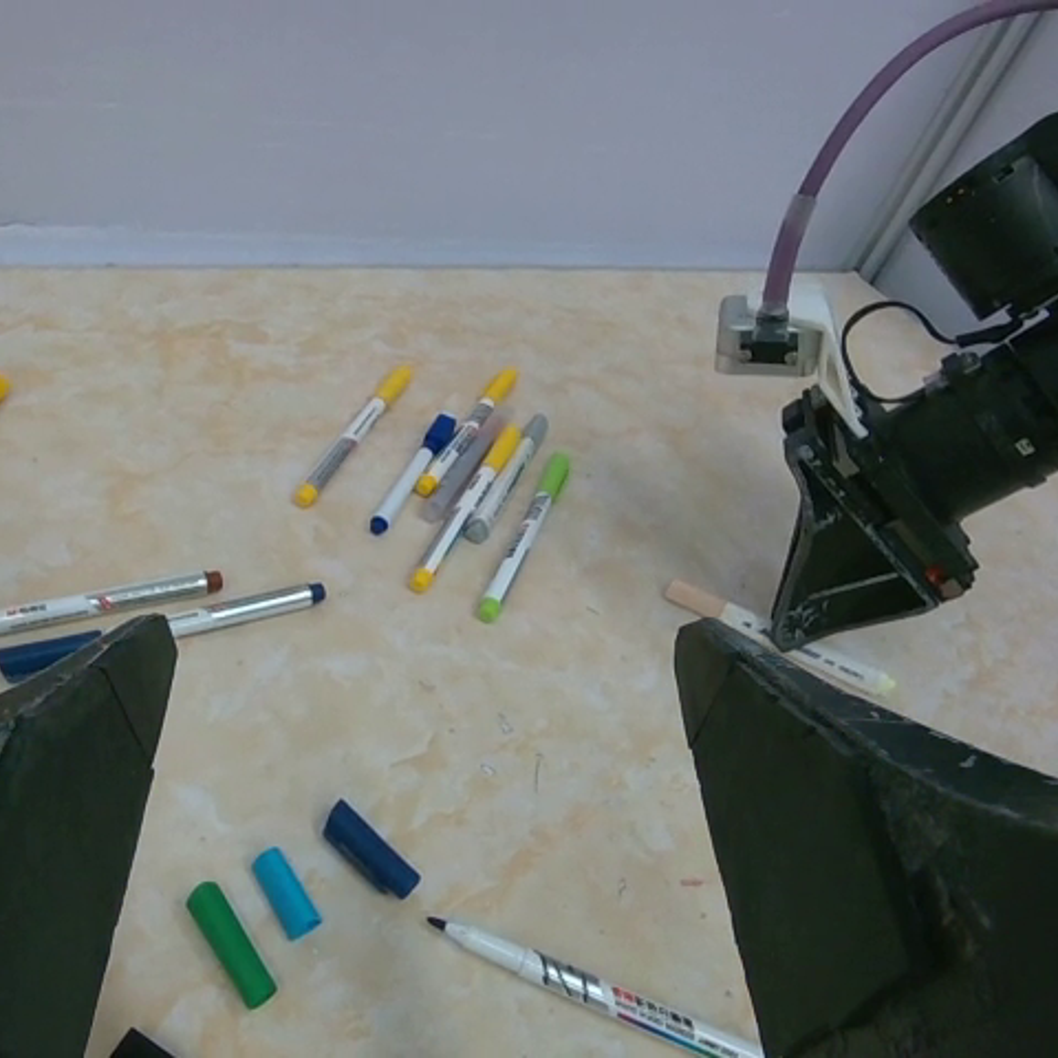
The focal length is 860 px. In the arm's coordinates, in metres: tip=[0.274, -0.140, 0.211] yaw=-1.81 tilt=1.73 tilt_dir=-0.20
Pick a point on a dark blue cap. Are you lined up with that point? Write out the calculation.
Dark blue cap: pixel (349, 832)
Spot straight below the gripper: (311, 1041)
Error right in the image ≈ 0.005 m
Error up in the image ≈ 0.067 m
Image right, in the arm's axes = (cos(yaw), sin(yaw)) = (cos(-1.81), sin(-1.81)) = (-0.237, -0.972)
Image up, in the arm's axes = (-sin(yaw), cos(yaw)) = (0.972, -0.237)
Move = error right × image right + error up × image up = 0.005 × (-0.237, -0.972) + 0.067 × (0.972, -0.237) = (0.064, -0.021) m
New position = tip + move = (0.274, -0.140) + (0.064, -0.021) = (0.338, -0.161) m
Distance to move = √(0.064² + (-0.021)²) = 0.067 m
Lined up (within 0.02 m)? 0.067 ≥ 0.02, so no
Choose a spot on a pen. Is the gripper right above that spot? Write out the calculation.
Pen: pixel (554, 975)
Spot straight below the gripper: (311, 1041)
Error right in the image ≈ 0.082 m
Error up in the image ≈ 0.025 m
Image right, in the arm's axes = (cos(yaw), sin(yaw)) = (cos(-1.81), sin(-1.81)) = (-0.237, -0.972)
Image up, in the arm's axes = (-sin(yaw), cos(yaw)) = (0.972, -0.237)
Move = error right × image right + error up × image up = 0.082 × (-0.237, -0.972) + 0.025 × (0.972, -0.237) = (0.005, -0.086) m
New position = tip + move = (0.274, -0.140) + (0.005, -0.086) = (0.279, -0.226) m
Distance to move = √(0.005² + (-0.086)²) = 0.086 m
Lined up (within 0.02 m)? 0.086 ≥ 0.02, so no
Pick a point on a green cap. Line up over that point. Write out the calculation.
Green cap: pixel (212, 913)
Spot straight below the gripper: (311, 1041)
Error right in the image ≈ -0.037 m
Error up in the image ≈ 0.031 m
Image right, in the arm's axes = (cos(yaw), sin(yaw)) = (cos(-1.81), sin(-1.81)) = (-0.237, -0.972)
Image up, in the arm's axes = (-sin(yaw), cos(yaw)) = (0.972, -0.237)
Move = error right × image right + error up × image up = -0.037 × (-0.237, -0.972) + 0.031 × (0.972, -0.237) = (0.039, 0.029) m
New position = tip + move = (0.274, -0.140) + (0.039, 0.029) = (0.313, -0.111) m
Distance to move = √(0.039² + 0.029²) = 0.049 m
Already lined up (within 0.02 m)? 0.049 ≥ 0.02, so no
